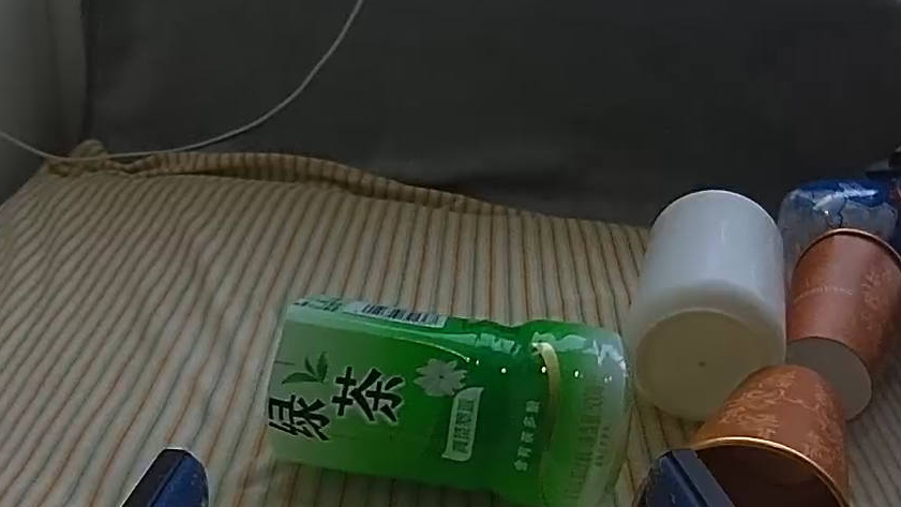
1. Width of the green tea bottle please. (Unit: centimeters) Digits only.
5.5
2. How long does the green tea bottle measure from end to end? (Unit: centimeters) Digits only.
11.4
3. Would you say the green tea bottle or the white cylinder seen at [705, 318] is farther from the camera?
white cylinder
